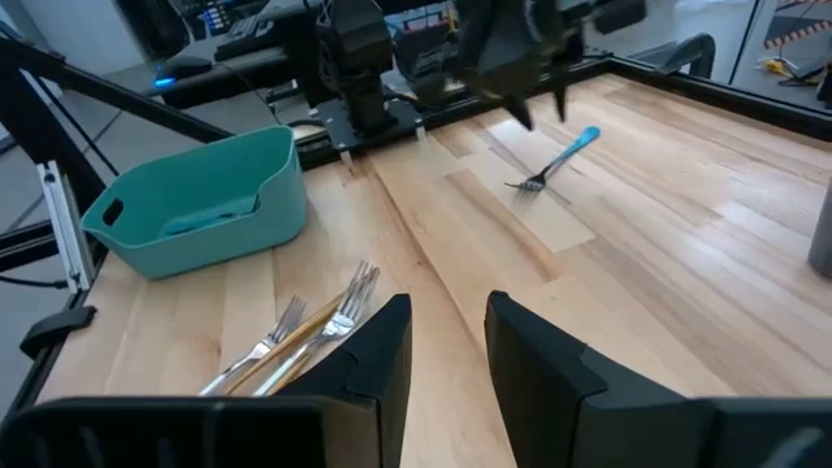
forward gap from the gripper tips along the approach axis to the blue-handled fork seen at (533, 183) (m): 0.33
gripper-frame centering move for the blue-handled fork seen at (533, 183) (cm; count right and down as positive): +11, +4
